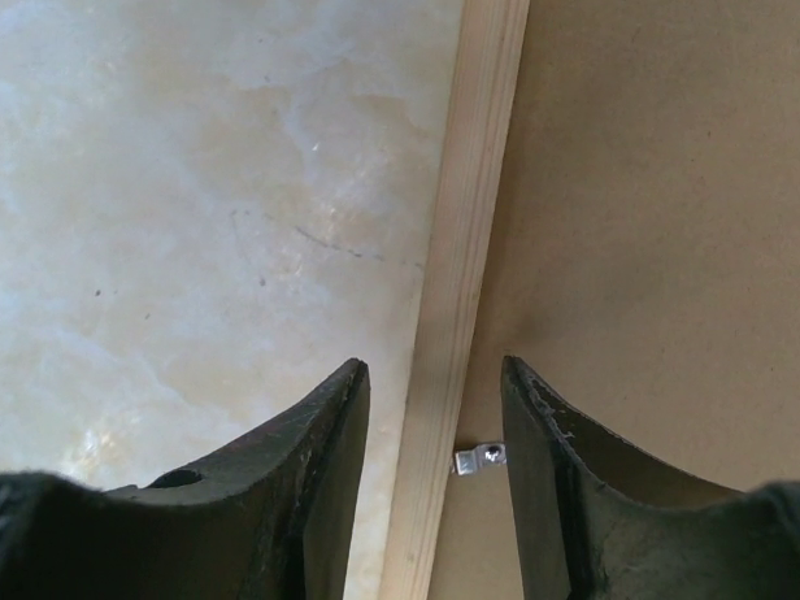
the plain brown backing board at (742, 275) along-axis offset from fingertips	2.8 cm
the plain brown backing board at (742, 275) offset left or right of the gripper	Right: 8.9 cm
the small metal clip at (485, 456) lateral side vs the fingertips	Right
distance from camera to the small metal clip at (485, 456)	17.8 cm
